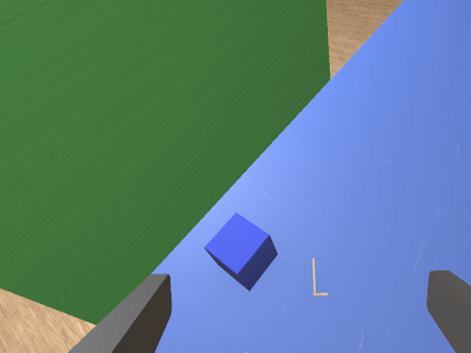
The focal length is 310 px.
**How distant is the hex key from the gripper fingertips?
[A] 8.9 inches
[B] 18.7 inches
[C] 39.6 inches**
[A]

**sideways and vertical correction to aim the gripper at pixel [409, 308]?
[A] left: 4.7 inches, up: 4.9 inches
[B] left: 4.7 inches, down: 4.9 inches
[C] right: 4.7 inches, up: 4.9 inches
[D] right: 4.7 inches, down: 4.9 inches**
[D]

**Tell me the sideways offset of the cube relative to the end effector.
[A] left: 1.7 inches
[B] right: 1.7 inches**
[A]

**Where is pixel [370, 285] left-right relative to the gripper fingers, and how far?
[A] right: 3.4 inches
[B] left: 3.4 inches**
[A]

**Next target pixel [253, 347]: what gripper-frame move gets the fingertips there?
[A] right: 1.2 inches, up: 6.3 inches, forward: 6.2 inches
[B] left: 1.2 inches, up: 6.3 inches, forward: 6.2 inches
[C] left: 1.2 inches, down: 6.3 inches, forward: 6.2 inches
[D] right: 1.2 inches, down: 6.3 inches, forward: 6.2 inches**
[C]

